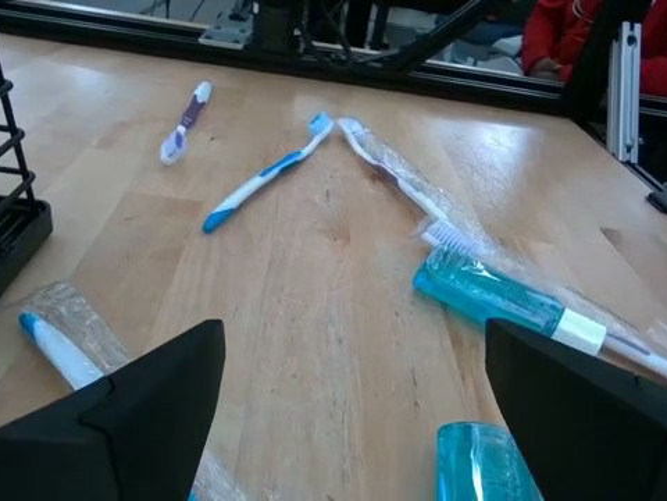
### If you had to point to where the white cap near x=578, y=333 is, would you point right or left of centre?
Right

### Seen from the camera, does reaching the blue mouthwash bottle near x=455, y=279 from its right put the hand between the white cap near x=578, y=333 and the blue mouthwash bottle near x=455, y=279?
Yes

